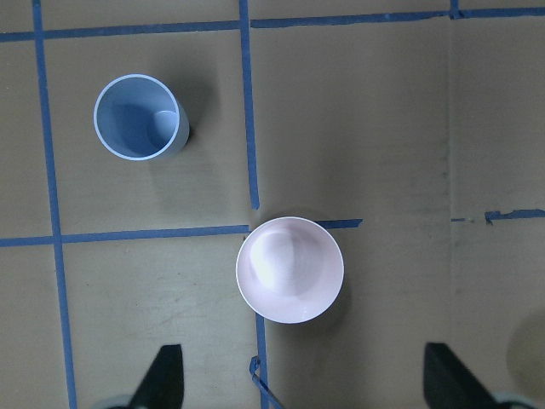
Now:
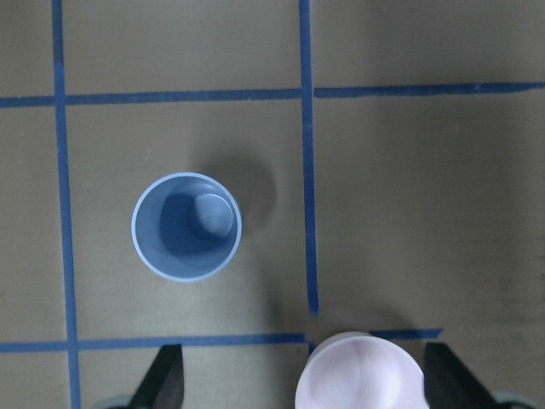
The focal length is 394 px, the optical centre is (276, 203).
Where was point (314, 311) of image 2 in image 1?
[256, 207]
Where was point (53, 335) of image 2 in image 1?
[40, 231]
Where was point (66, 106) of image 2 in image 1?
[44, 40]
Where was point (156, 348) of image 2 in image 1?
[126, 239]
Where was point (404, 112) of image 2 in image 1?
[325, 38]
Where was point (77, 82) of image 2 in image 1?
[53, 19]
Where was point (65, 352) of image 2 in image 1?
[52, 245]
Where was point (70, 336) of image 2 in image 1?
[55, 232]
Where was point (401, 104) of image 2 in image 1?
[323, 32]
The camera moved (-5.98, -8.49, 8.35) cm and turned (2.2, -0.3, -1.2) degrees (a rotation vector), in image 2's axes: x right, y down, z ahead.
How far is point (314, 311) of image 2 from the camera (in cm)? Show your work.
Match in image 1: (256, 207)
Lens distortion: small
Without the rotation = (256, 207) rotated by (-2.2, 0.3, 1.2) degrees = (258, 222)
Shift in y = 222 - 311 = -89 px
Pixels from centre = 222 - 203 = 19 px
Depth = (focal length · move down - pixels from centre · move ahead) / shift = (394 · (-8.49) - 19 · 8.35) / (-89) = (-3345.06 - 158.65) / (-89) = -3503.71 / (-89) = 39.4 cm
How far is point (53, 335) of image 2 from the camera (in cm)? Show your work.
Match in image 1: (40, 231)
Lens distortion: small
Without the rotation = (40, 231) rotated by (-2.2, 0.3, 1.2) degrees = (41, 241)
Shift in y = 241 - 335 = -94 px
Pixels from centre = 241 - 203 = 38 px
Depth = (focal length · move down - pixels from centre · move ahead) / shift = (394 · (-8.49) - 38 · 8.35) / (-94) = (-3345.06 - 317.3) / (-94) = -3662.36 / (-94) = 39.0 cm
